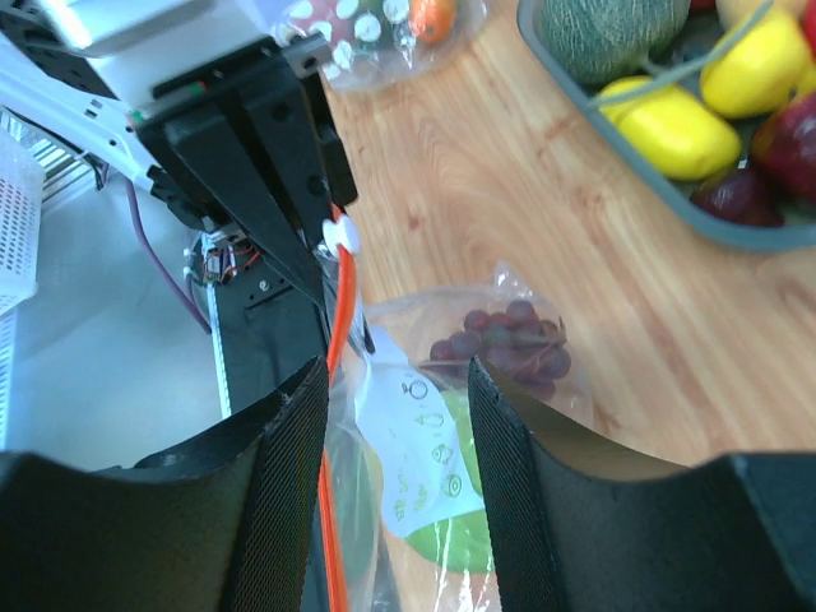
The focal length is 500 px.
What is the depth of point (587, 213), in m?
0.440
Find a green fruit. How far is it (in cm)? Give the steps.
Pixel: (602, 38)
Opposite edges: (543, 43), (668, 43)
Size in the image = 668 - 543 = 125 px
Physical size: about 10.3 cm
Depth = focal length * physical size / size in the image = 500 * 10.3 / 125 = 41.2 cm
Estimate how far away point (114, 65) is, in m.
0.155
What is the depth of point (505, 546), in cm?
10.1
